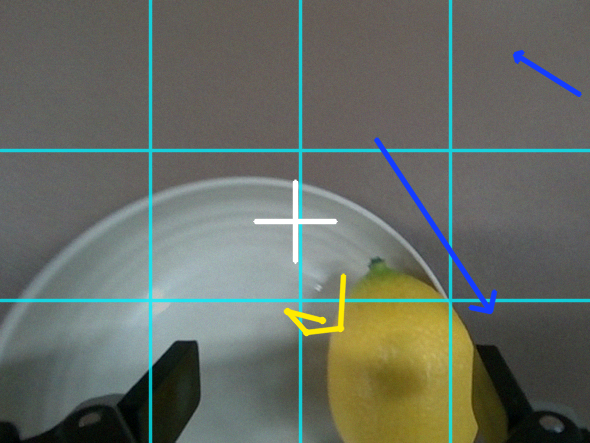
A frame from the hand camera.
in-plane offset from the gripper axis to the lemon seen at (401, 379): right 0.9 inches; down 0.2 inches
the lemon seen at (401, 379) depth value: 6.6 inches
